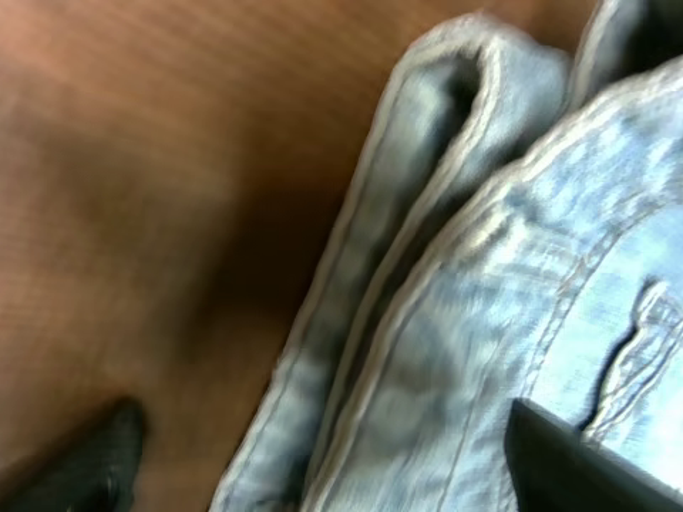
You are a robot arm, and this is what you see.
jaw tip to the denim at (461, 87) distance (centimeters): 7
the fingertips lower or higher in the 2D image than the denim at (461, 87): lower
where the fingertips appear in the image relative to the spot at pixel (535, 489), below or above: above
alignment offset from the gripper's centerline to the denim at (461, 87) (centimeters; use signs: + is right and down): (3, -6)
